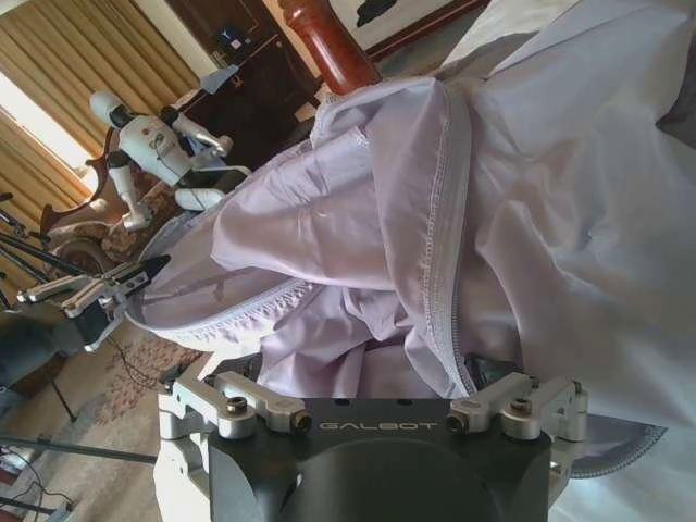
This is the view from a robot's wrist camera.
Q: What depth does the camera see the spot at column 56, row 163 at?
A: approximately 411.4 cm
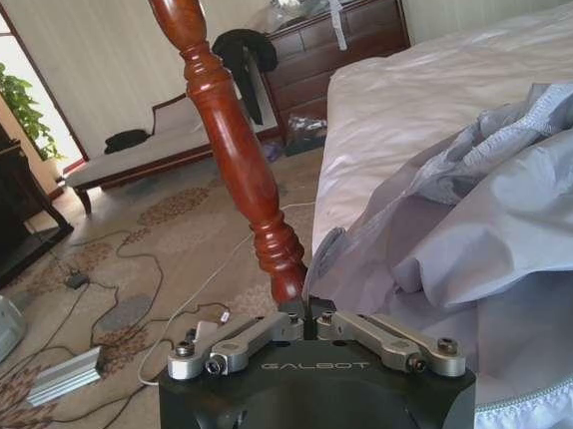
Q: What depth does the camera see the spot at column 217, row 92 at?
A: approximately 69.8 cm
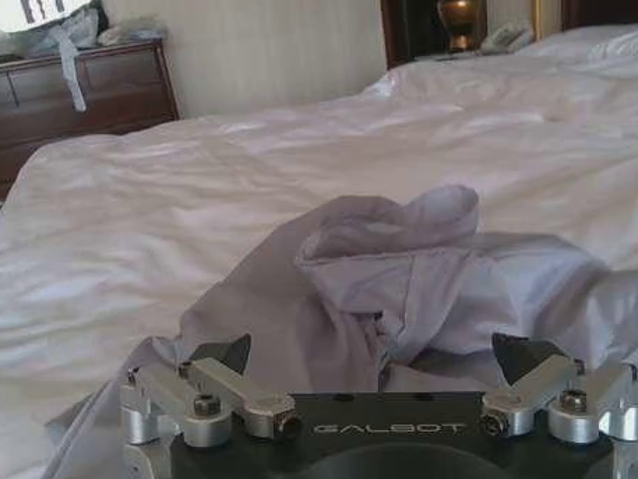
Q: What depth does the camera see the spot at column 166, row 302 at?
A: approximately 58.4 cm
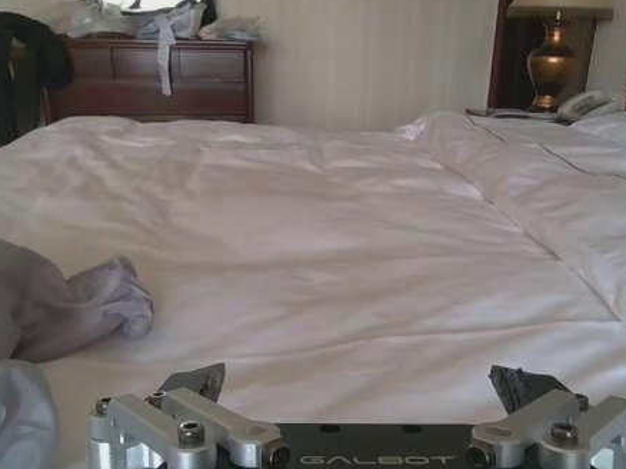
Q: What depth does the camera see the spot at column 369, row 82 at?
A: approximately 374.5 cm
